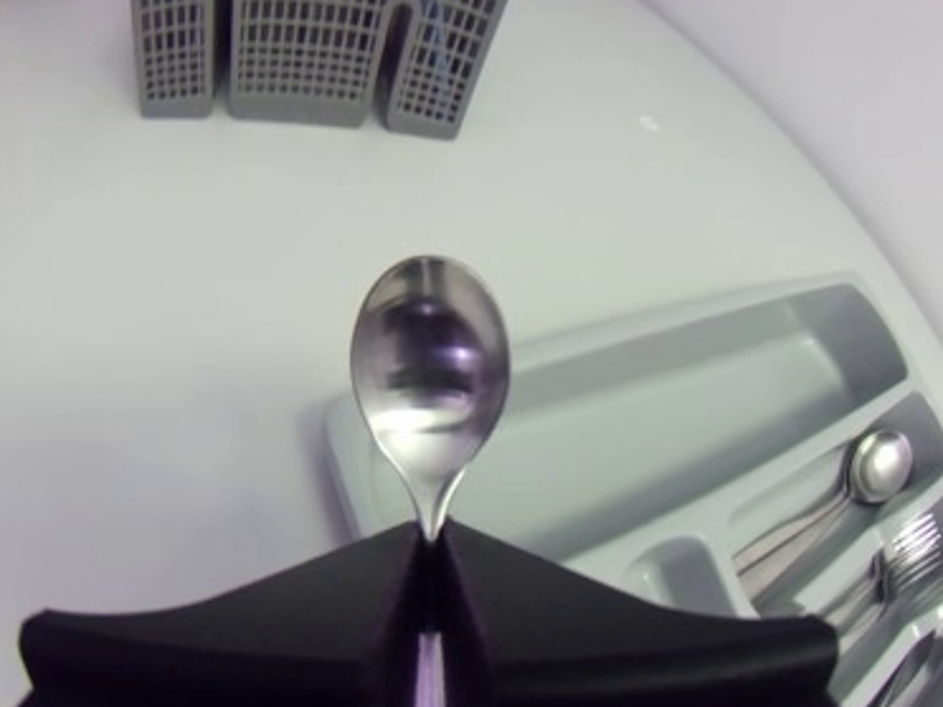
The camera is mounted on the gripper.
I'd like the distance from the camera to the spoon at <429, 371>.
approx. 94 millimeters

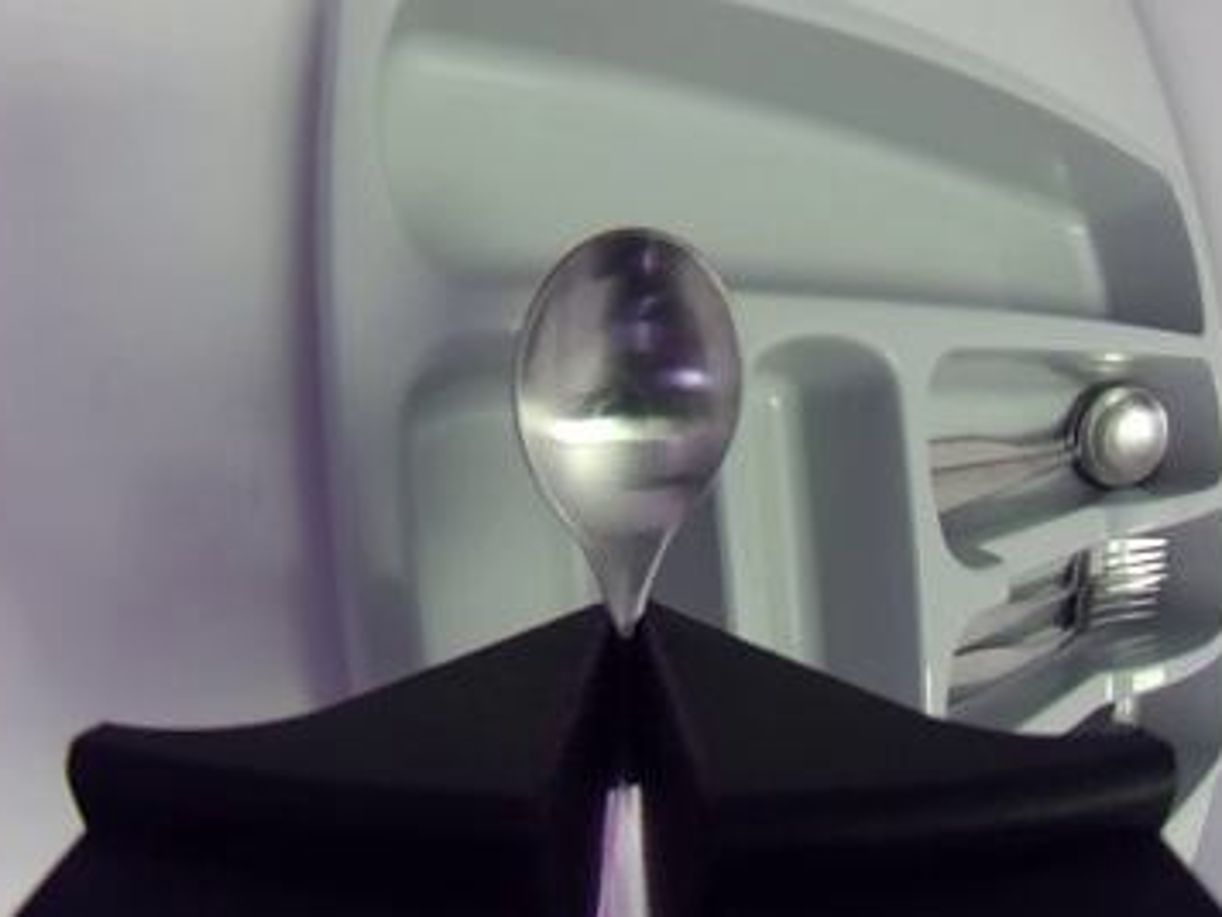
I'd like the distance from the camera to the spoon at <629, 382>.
approx. 92 millimeters

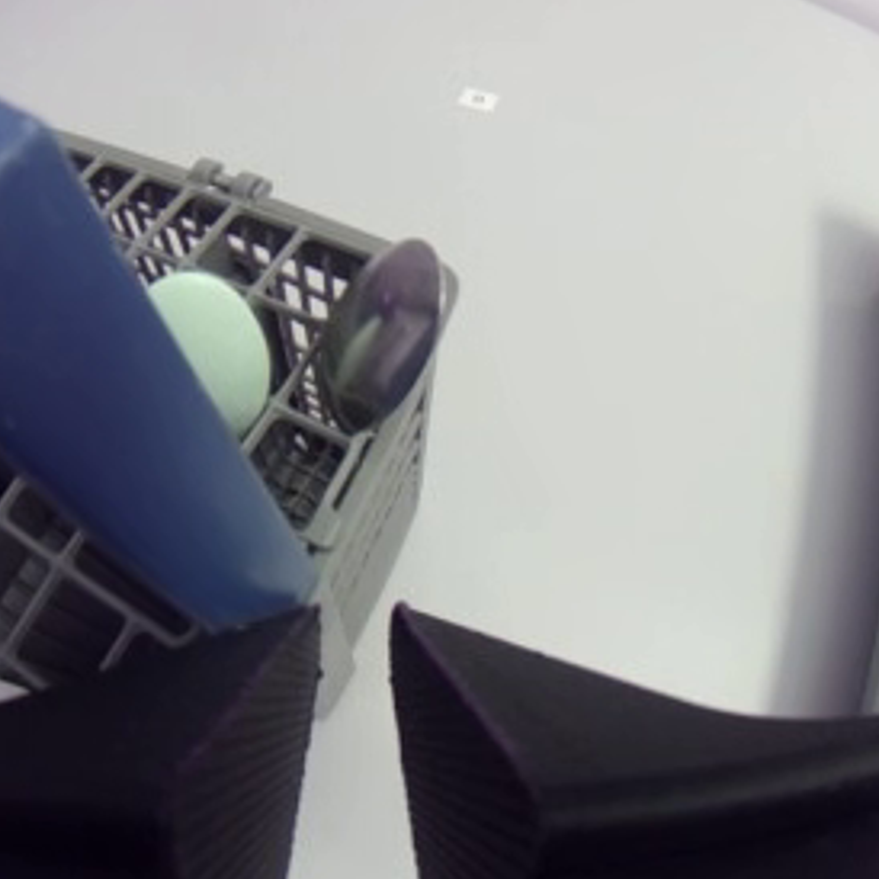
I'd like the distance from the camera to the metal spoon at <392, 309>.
approx. 108 millimeters

